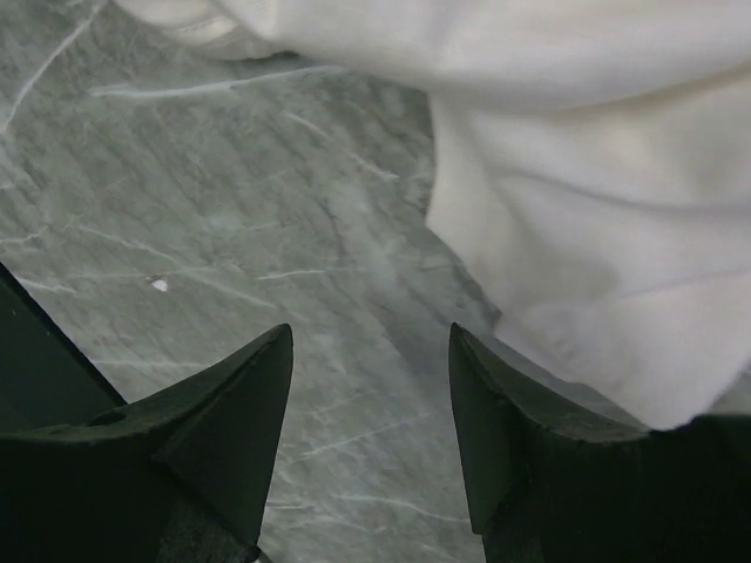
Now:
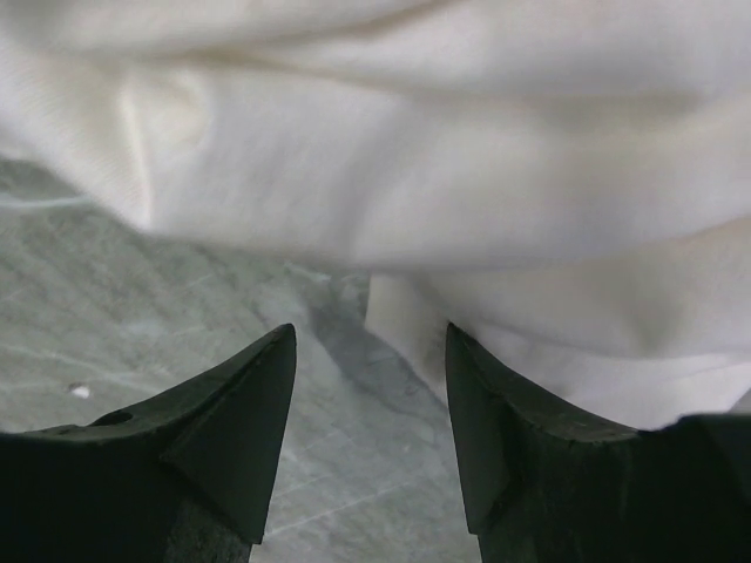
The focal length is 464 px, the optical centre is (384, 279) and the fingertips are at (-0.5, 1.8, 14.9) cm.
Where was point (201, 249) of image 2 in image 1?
[284, 143]
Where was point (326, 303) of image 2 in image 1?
[391, 201]
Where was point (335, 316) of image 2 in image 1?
[397, 217]
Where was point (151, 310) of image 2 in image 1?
[233, 203]
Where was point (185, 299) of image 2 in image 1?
[264, 193]
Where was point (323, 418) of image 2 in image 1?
[374, 327]
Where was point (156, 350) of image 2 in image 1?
[232, 244]
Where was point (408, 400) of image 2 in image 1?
[459, 313]
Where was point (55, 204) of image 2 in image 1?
[165, 94]
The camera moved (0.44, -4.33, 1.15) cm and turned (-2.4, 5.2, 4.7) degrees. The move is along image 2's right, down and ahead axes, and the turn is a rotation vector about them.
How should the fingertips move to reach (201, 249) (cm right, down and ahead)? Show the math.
Match in image 1: (284, 143)
Lens distortion: small
With the camera's turn undone = (284, 143) rotated by (2.4, -5.2, -4.7) degrees = (225, 129)
Parallax in y = 129 - 249 = -120 px
Pixels from centre = 129 - 279 = -150 px
Depth = (focal length * move down - pixels from centre * move ahead) / parallax = (464 * (-4.33) - (-150) * 1.15) / (-120) = (-2009.12 - (-172.5)) / (-120) = -1836.62 / (-120) = 15.3 cm
Right of the camera = (x - centre x) * depth / focal length = (201 - 384) * 15.3 / 464 = -6.0 cm
Down from the camera = (y - centre y) * depth / focal length = (249 - 279) * 15.3 / 464 = -1.0 cm
From the fingertips = (right, down, depth) - fingertips = (-6.0, -1.0, 15.3) - (-0.5, 1.8, 14.9) = (-5.5, -2.8, 0.4) cm
Between the fingers? no
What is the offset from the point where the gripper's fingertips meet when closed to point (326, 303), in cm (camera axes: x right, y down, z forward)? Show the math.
Match in image 1: (391, 201)
Lens distortion: small
With the camera's turn undone = (391, 201) rotated by (2.4, -5.2, -4.7) degrees = (341, 182)
Parallax in y = 182 - 303 = -121 px
Pixels from centre = 182 - 279 = -97 px
Depth = (focal length * move down - pixels from centre * move ahead) / parallax = (464 * (-4.33) - (-97) * 1.15) / (-121) = (-2009.12 - (-111.55)) / (-121) = -1897.57 / (-121) = 15.7 cm
Right of the camera = (x - centre x) * depth / focal length = (326 - 384) * 15.7 / 464 = -2.0 cm
Down from the camera = (y - centre y) * depth / focal length = (303 - 279) * 15.7 / 464 = 0.8 cm
From the fingertips = (right, down, depth) - fingertips = (-2.0, 0.8, 15.7) - (-0.5, 1.8, 14.9) = (-1.5, -1.0, 0.8) cm
Between the fingers? maybe
